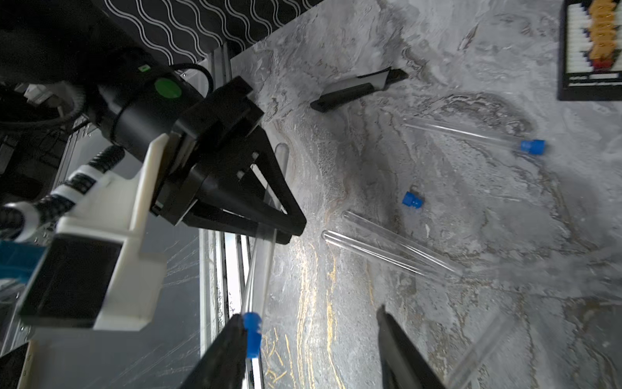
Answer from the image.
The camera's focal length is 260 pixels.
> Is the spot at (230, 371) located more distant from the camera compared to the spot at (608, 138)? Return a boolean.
false
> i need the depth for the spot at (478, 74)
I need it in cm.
Depth: 34.8 cm.
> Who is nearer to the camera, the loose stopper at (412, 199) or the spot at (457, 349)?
That would be the spot at (457, 349).
